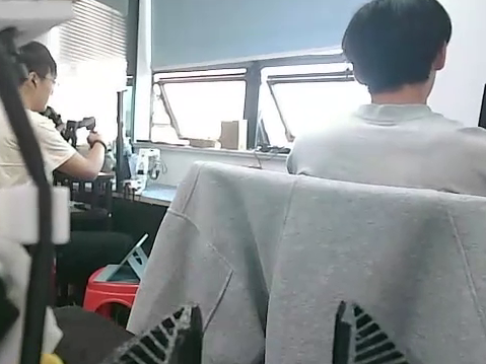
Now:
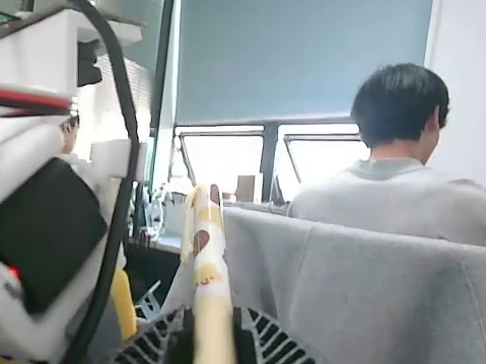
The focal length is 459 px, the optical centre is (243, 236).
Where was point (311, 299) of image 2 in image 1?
[297, 255]
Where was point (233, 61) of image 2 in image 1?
out of view
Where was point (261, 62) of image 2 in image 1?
out of view
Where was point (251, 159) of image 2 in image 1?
[234, 104]
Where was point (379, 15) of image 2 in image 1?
out of view
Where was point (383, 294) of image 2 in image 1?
[368, 248]
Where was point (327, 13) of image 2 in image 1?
out of view
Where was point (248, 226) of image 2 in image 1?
[229, 182]
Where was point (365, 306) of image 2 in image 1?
[351, 261]
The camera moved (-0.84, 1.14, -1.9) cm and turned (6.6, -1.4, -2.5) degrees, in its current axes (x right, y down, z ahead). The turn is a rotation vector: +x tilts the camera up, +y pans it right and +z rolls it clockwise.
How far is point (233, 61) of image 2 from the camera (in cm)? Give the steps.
Same point in image 1: out of view, so can't triangulate
Depth by eye ≈ 279.6 cm
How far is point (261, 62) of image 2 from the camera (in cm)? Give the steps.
Same point in image 1: out of view, so can't triangulate
Depth by eye ≈ 265.7 cm
